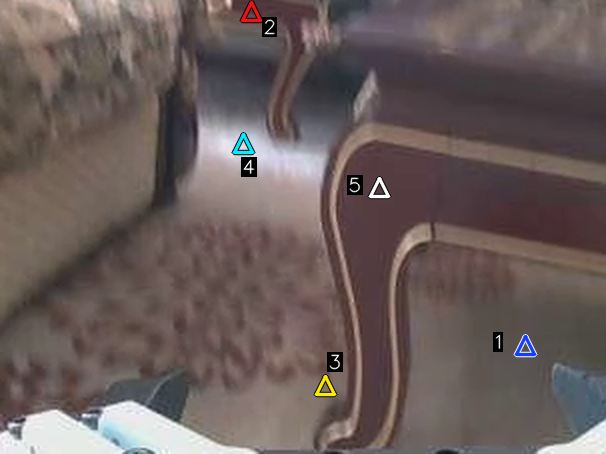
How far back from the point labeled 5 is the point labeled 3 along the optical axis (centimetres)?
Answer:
roughly 28.5 centimetres
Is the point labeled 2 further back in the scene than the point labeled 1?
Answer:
yes
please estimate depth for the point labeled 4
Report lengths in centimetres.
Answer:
roughly 207.0 centimetres
